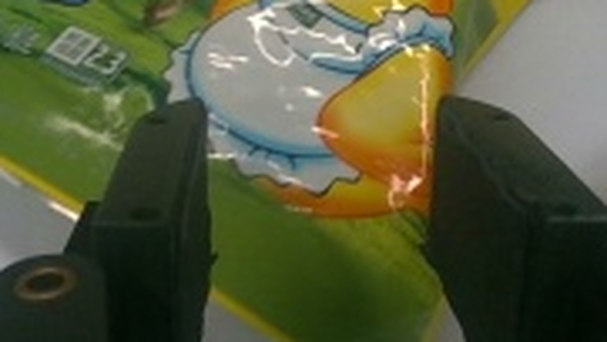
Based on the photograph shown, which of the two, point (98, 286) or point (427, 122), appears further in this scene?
point (427, 122)

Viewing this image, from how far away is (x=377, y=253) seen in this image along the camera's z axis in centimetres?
12.9

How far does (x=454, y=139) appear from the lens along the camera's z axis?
3.64 inches

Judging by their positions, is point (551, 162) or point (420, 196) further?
point (420, 196)

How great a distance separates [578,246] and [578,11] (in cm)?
12.9

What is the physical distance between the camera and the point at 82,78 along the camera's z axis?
14.1 cm

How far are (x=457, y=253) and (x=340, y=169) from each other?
4.2 cm

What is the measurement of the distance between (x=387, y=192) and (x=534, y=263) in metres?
0.06

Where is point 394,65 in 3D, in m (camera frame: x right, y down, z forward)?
(0.017, -0.020, 0.138)

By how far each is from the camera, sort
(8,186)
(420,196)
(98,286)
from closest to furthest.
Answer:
1. (98,286)
2. (420,196)
3. (8,186)

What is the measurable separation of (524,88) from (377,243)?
67 mm

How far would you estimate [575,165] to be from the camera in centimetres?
16.4

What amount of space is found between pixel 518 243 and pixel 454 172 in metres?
0.02

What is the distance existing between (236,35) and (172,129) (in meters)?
0.05

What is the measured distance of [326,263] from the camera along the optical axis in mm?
128

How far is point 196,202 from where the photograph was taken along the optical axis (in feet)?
0.28

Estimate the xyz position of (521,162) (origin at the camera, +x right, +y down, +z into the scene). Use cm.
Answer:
(2.4, -0.1, 8.3)

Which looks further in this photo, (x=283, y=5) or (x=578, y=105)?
(x=578, y=105)

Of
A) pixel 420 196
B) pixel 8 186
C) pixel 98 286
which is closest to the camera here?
pixel 98 286

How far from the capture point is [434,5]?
144mm

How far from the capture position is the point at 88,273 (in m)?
0.07

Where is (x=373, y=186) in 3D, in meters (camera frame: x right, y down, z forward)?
(0.012, 0.002, 0.131)

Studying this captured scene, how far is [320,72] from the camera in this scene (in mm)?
138
